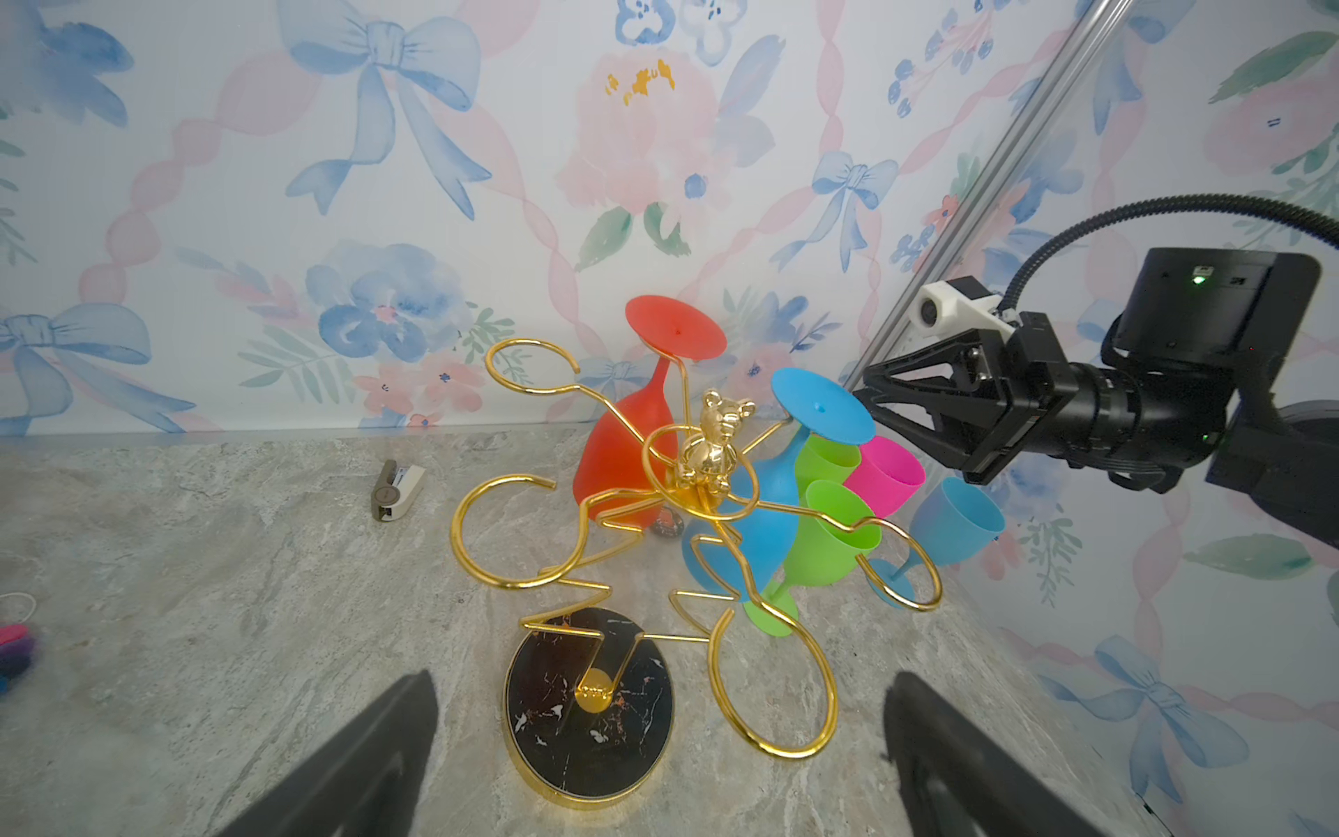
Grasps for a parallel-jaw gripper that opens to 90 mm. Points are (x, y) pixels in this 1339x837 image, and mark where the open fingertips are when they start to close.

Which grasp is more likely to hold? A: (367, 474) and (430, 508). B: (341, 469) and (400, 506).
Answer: A

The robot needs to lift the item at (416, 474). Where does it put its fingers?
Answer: [[367, 492], [425, 501]]

